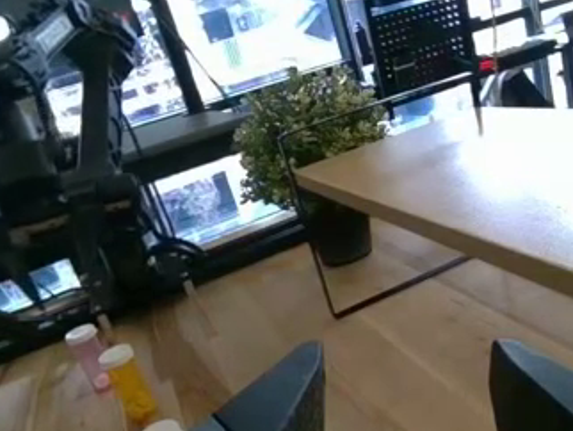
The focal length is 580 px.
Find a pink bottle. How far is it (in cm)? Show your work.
Pixel: (84, 341)
Opposite edges: (78, 328), (108, 388)
Size in the image = sqrt((108 - 78)^2 + (388 - 328)^2) = 67 px
True size ≈ 6.8 cm
Depth = focal length * true size / size in the image = 580 * 6.8 / 67 = 58.9 cm
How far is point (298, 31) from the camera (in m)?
2.853
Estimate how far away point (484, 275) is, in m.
0.568
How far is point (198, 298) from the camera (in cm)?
70.5
